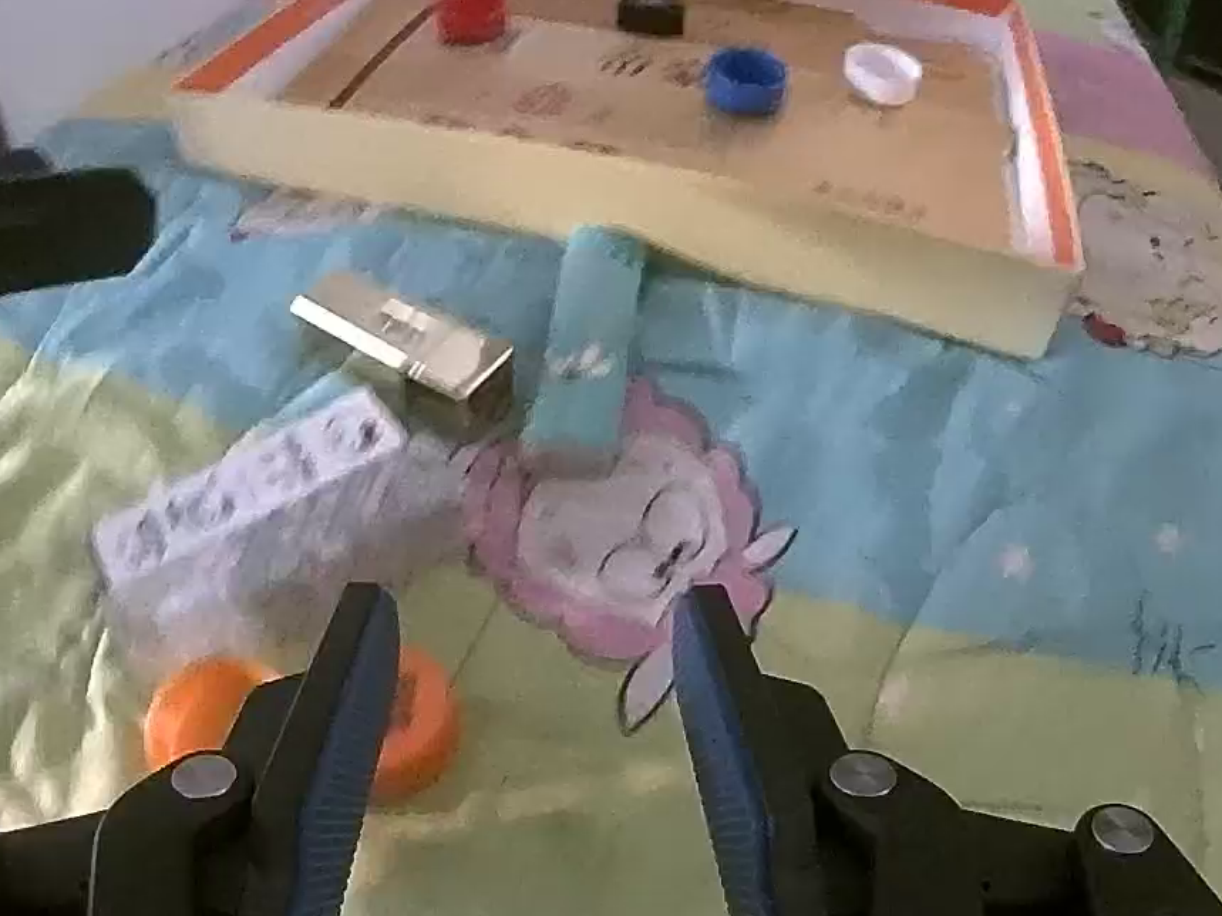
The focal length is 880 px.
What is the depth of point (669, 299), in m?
0.239
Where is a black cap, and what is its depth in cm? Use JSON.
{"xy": [652, 14], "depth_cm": 34.7}
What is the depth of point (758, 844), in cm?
7.2
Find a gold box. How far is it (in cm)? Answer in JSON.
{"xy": [417, 346], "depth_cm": 21.0}
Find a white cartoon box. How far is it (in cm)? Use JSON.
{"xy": [261, 502], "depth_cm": 18.5}
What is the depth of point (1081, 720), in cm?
14.9
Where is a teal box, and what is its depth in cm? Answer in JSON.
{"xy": [588, 346], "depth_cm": 21.6}
